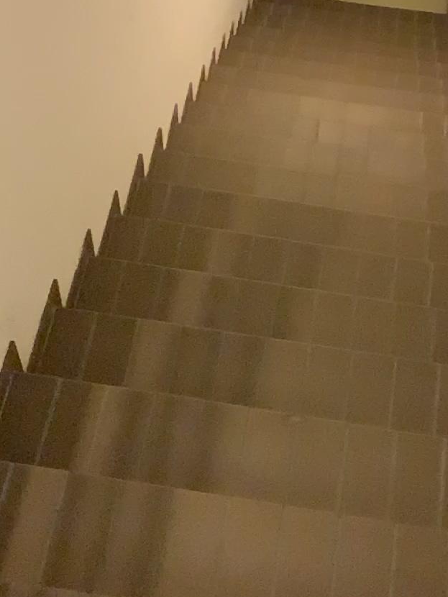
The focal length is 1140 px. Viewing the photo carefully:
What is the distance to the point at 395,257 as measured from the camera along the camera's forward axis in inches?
136

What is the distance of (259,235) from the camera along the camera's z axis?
137 inches

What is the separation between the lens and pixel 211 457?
2406mm

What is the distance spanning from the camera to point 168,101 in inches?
163

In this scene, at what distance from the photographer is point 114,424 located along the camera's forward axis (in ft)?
8.08

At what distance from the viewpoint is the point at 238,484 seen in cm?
233

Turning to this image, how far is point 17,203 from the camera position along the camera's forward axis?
242 cm
